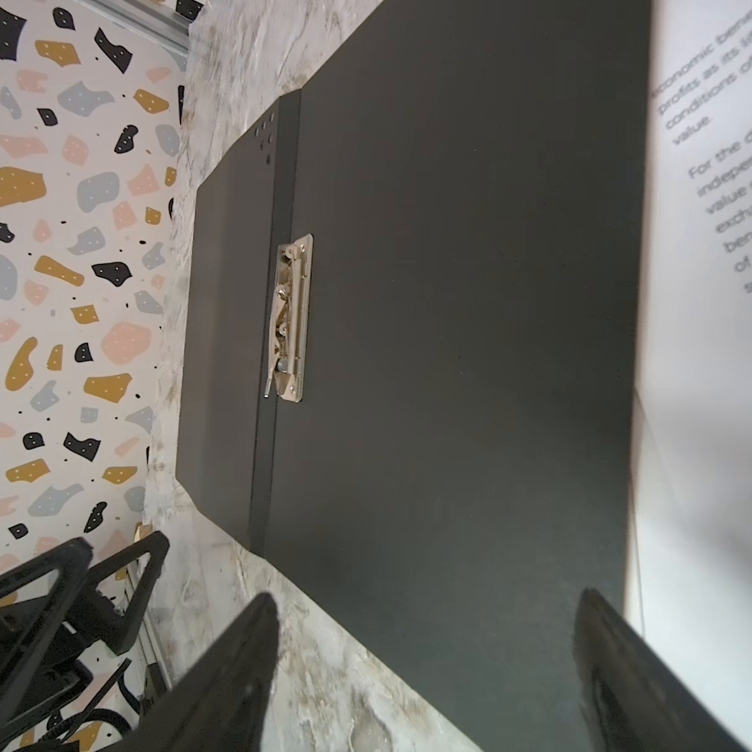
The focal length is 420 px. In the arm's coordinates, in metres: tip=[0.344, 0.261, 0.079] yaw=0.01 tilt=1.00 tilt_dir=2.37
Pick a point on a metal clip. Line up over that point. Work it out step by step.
Metal clip: pixel (291, 293)
Going straight down, the gripper lands at: (558, 564)
Gap right in the image ≈ -0.177 m
Gap up in the image ≈ 0.129 m
Image right, in the arm's axes = (cos(yaw), sin(yaw)) = (cos(0.01), sin(0.01)) = (1.000, 0.010)
Image up, in the arm's axes = (-sin(yaw), cos(yaw)) = (-0.010, 1.000)
Move = gap right × image right + gap up × image up = -0.177 × (1.000, 0.010) + 0.129 × (-0.010, 1.000) = (-0.178, 0.127) m
Target = tip + move = (0.344, 0.261) + (-0.178, 0.127) = (0.166, 0.388) m
Length of the move = √((-0.178)² + 0.127²) = 0.219 m
Lined up already (within 0.02 m)? 0.219 ≥ 0.02, so no
